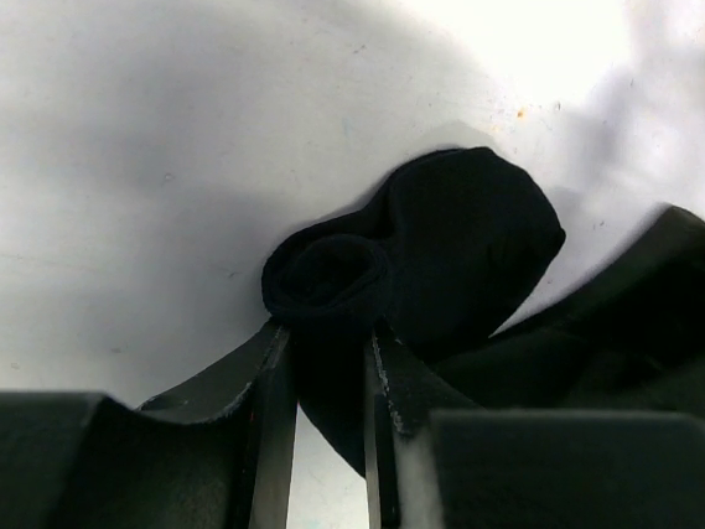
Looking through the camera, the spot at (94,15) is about 3.8 inches away.
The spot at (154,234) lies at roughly 4.8 inches from the camera.
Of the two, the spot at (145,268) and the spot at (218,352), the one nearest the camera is the spot at (145,268).
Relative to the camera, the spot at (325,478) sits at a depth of 2.1 inches.
